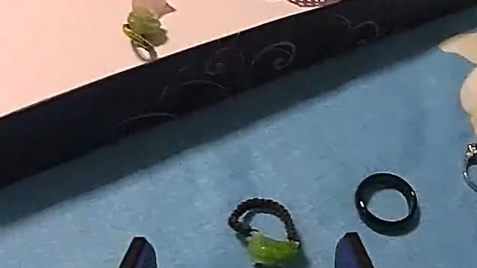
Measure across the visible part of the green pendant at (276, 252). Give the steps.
Actual size ≈ 1.6 cm
Edges: (246, 245), (296, 258)
Size in pixels = √((296 − 246)² + (258 − 245)²) = 52 px
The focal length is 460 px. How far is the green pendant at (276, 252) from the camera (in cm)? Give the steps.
Depth = focal length × actual size ÷ size in pixels = 460 × 1.6 ÷ 52 = 14.2 cm
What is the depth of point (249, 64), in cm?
18.0
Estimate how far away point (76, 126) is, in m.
0.15
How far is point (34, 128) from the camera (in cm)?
14.5
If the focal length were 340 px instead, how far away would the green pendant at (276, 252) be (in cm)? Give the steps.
Depth = focal length × actual size ÷ size in pixels = 340 × 1.6 ÷ 52 = 10.5 cm
